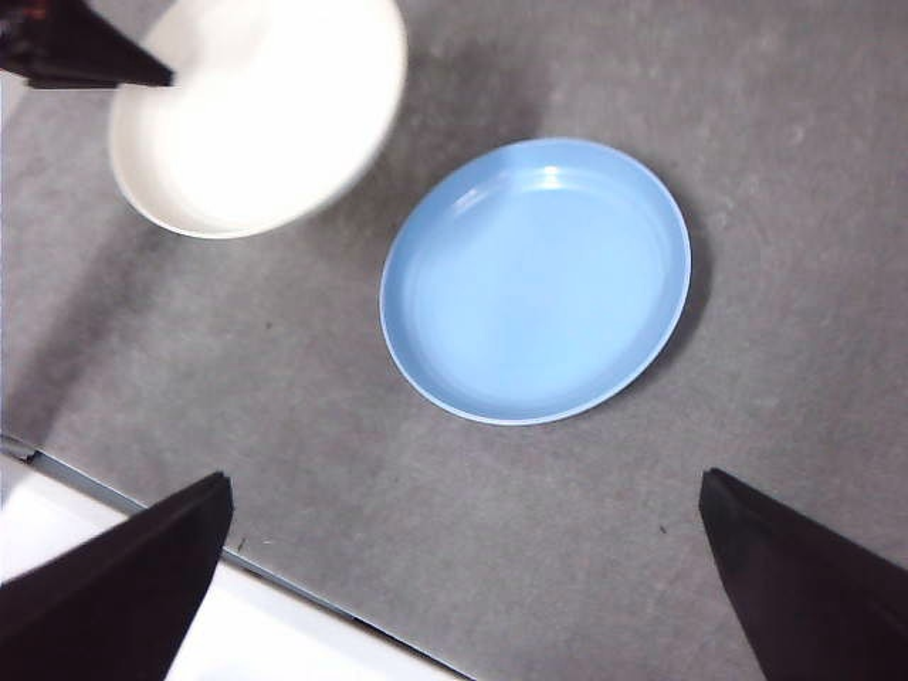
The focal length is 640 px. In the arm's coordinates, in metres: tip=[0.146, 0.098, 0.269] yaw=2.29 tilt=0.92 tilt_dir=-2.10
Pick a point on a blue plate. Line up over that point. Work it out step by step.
Blue plate: pixel (536, 275)
Going straight down, the gripper lands at: (647, 609)
Gap right in the picture ≈ -0.043 m
Gap up in the picture ≈ 0.201 m
Picture right, in the arm's axes = (cos(yaw), sin(yaw)) = (cos(2.29), sin(2.29)) = (-0.659, 0.752)
Picture up, in the arm's axes = (-sin(yaw), cos(yaw)) = (-0.752, -0.659)
Move = gap right × picture right + gap up × picture up = -0.043 × (-0.659, 0.752) + 0.201 × (-0.752, -0.659) = (-0.123, -0.165) m
New position = tip + move = (0.146, 0.098) + (-0.123, -0.165) = (0.023, -0.067) m
Length of the move = √((-0.123)² + (-0.165)²) = 0.206 m
Lined up before the move (within 0.02 m)? 0.206 ≥ 0.02, so no
